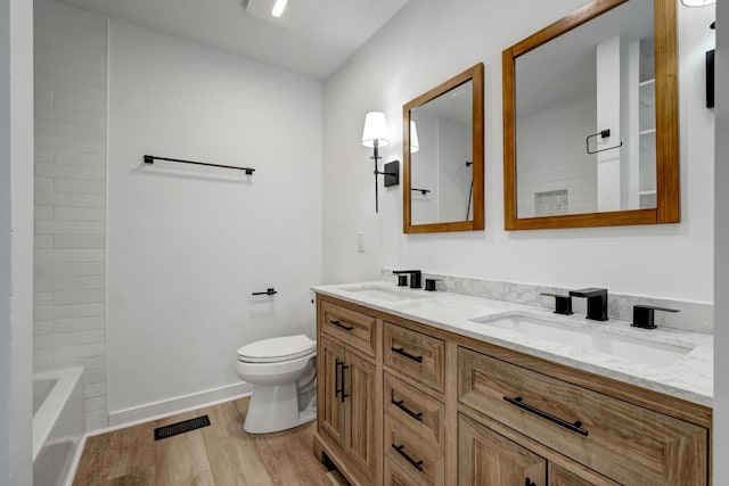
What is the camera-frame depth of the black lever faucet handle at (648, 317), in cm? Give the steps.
Edge pixels: (632, 307), (679, 312)
True size parallel to the image plane ≈ 14.1 cm
Size in pixels = √((679 - 632)² + (312 - 307)²) = 47 px
Focal length ≈ 330 px
Depth = focal length · true size / size in pixels = 330 · 14.1 / 47 = 99.0 cm
